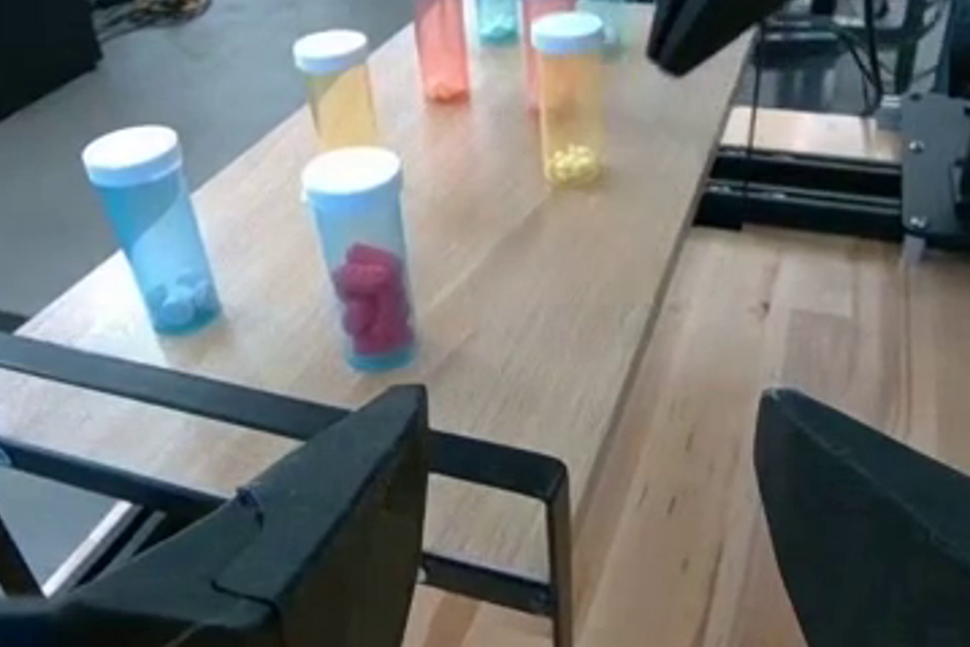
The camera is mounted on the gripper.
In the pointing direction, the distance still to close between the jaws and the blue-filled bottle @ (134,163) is 14.2 centimetres.
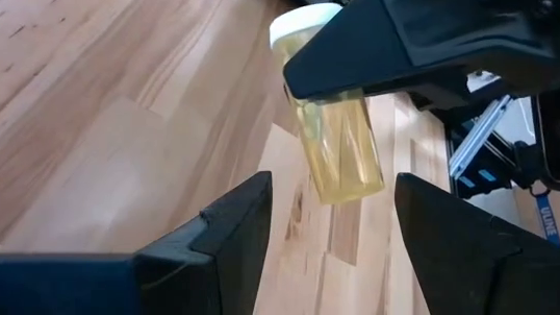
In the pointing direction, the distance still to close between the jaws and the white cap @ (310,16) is 2.9 centimetres.
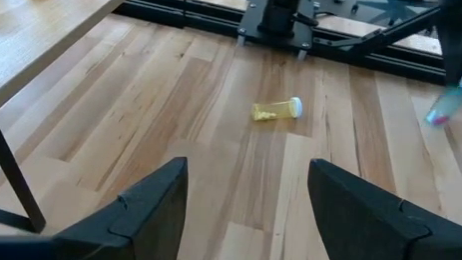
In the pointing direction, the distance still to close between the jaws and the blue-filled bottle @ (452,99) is 28.8 centimetres.
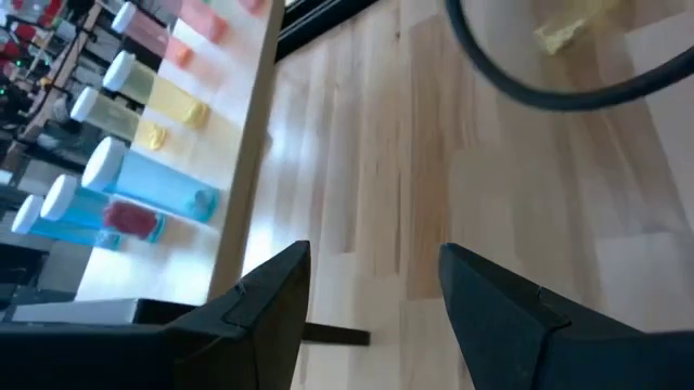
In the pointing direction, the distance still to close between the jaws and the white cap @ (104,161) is 5.7 centimetres.
